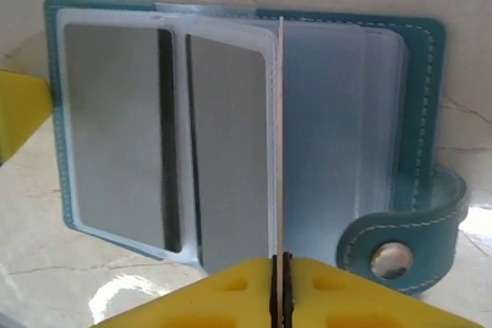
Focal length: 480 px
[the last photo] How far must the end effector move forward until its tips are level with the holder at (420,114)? 5.3 centimetres.
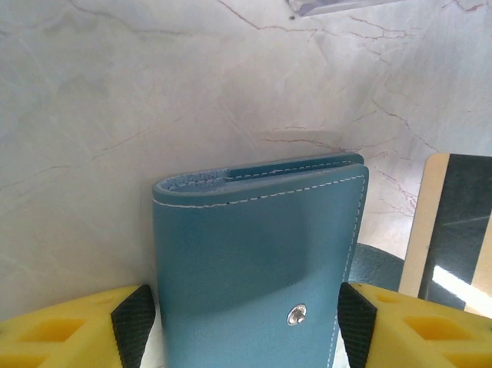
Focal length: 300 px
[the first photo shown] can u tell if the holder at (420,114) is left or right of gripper Right.
